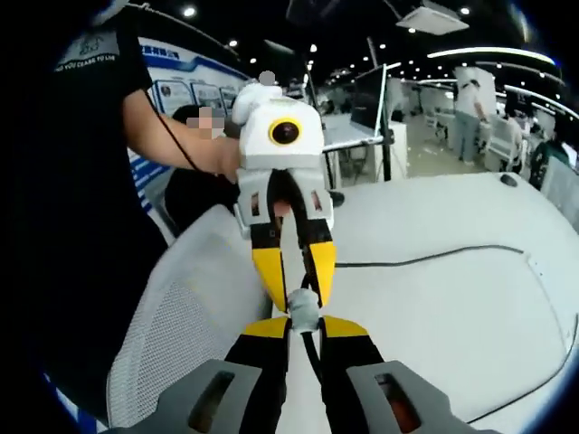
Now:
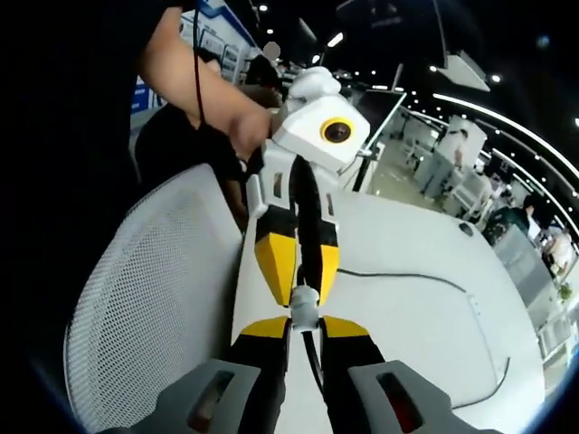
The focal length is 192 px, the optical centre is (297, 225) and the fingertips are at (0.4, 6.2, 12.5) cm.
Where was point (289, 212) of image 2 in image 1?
[269, 224]
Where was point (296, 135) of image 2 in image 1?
[254, 154]
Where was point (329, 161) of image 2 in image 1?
[302, 160]
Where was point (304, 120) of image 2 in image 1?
[252, 139]
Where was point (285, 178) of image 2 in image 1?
[262, 195]
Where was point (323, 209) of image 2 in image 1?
[308, 208]
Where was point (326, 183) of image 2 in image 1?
[310, 181]
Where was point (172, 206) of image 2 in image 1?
[193, 251]
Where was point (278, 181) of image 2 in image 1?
[256, 200]
